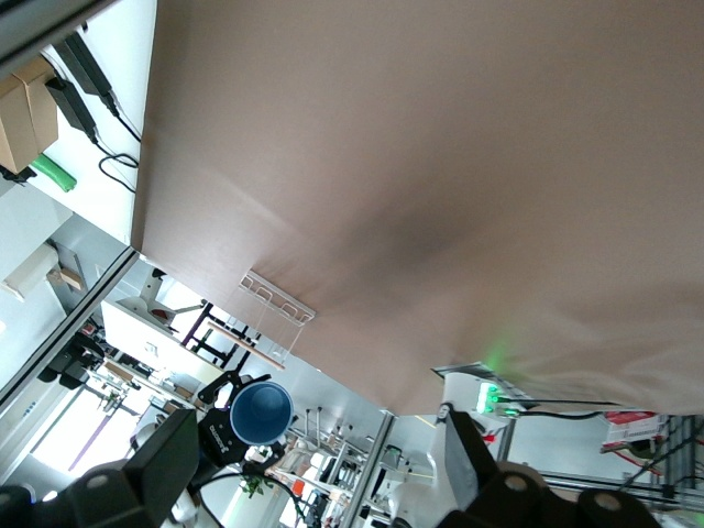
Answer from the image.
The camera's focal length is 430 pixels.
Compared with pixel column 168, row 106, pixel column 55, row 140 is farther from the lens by 25.9 centimeters.
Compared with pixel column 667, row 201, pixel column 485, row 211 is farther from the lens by 13.7 centimeters.
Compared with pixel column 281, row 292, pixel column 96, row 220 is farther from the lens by 18.7 centimeters.
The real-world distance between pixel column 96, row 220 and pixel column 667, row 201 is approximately 153.2 centimeters.
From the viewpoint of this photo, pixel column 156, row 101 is 77.9 centimeters away.
